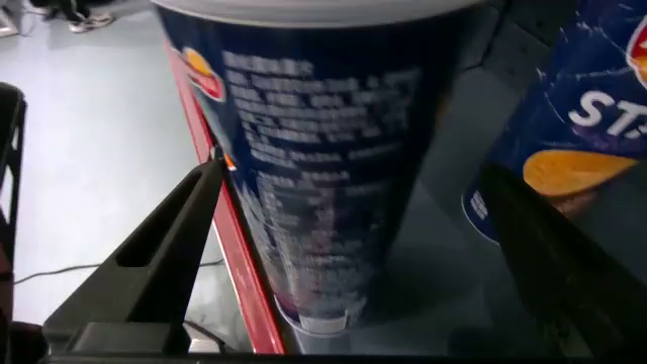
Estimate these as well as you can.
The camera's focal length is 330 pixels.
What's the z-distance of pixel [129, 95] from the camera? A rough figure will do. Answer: Approximately 1.7 metres
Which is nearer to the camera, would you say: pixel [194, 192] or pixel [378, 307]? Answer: Pixel [194, 192]
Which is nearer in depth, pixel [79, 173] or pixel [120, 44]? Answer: Pixel [79, 173]
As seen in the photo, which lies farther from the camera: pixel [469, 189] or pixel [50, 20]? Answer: Pixel [50, 20]
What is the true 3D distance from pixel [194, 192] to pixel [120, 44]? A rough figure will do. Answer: Approximately 2.4 metres
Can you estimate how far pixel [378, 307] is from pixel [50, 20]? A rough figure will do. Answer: Approximately 3.0 metres
